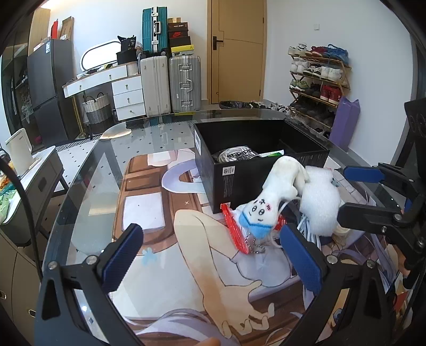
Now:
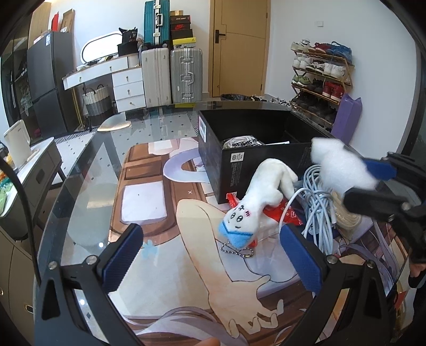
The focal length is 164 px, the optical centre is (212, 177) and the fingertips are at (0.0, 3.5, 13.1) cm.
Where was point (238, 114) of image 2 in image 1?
[233, 125]
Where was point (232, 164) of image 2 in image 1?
[224, 177]
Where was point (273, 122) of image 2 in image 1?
[268, 131]
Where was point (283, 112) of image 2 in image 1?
[278, 121]
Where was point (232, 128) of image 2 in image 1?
[227, 139]
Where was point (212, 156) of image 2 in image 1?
[206, 169]
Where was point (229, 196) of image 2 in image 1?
[222, 206]
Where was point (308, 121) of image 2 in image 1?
[303, 130]
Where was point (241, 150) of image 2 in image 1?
[232, 164]
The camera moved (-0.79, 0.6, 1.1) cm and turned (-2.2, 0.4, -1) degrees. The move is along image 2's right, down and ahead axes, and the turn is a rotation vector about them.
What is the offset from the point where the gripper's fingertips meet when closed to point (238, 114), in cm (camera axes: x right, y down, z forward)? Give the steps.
Match in image 1: (233, 125)
Lens distortion: small
Corrected for the turn = (233, 125) rotated by (2.2, -0.4, 1) degrees = (233, 118)
Shift in x = 233 − 238 = -5 px, too small to triangulate
Depth by eye ≈ 24.1 cm
Right of the camera ≈ 4.1 cm
Down from the camera ≈ -9.8 cm
From the fingertips = (right, down, depth) − fingertips = (4.1, -9.8, 24.1) − (0.0, 3.5, 13.1) = (4.1, -13.3, 11.0) cm
If I closed now, would that point be between the fingertips? no
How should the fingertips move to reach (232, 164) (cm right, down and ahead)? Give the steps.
Match in image 1: (224, 177)
Lens distortion: small
Corrected for the turn = (224, 177) rotated by (2.2, -0.4, 1) degrees = (223, 171)
Shift in x = 223 − 232 = -9 px, too small to triangulate
Depth by eye ≈ 15.3 cm
Right of the camera = (x − centre x) × depth / focal length = (232 − 212) × 15.3 / 164 = 1.9 cm
Down from the camera = (y − centre y) × depth / focal length = (164 − 177) × 15.3 / 164 = -1.2 cm
From the fingertips = (right, down, depth) − fingertips = (1.9, -1.2, 15.3) − (0.0, 3.5, 13.1) = (1.9, -4.7, 2.2) cm
If I closed now, would that point be between the fingertips? no
